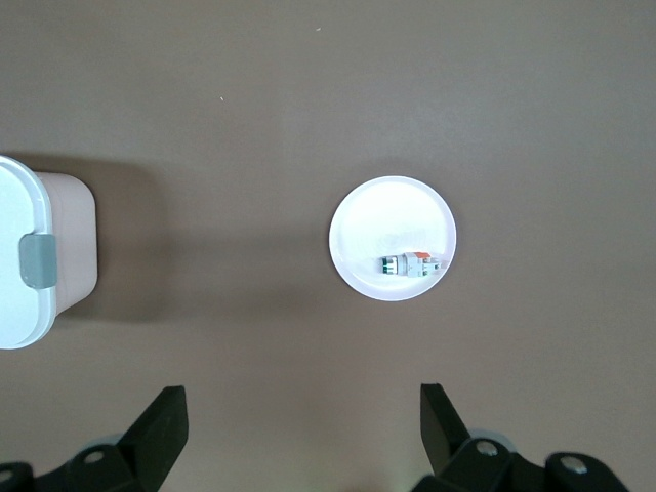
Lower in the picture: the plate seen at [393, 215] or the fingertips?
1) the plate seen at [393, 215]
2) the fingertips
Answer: 2
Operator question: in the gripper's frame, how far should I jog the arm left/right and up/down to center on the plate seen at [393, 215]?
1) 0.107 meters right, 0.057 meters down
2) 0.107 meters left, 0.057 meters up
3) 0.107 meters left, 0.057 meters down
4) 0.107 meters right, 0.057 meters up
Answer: 4
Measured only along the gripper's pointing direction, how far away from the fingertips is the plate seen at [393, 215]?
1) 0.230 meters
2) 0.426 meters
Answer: 2
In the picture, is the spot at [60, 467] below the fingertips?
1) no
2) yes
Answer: 2
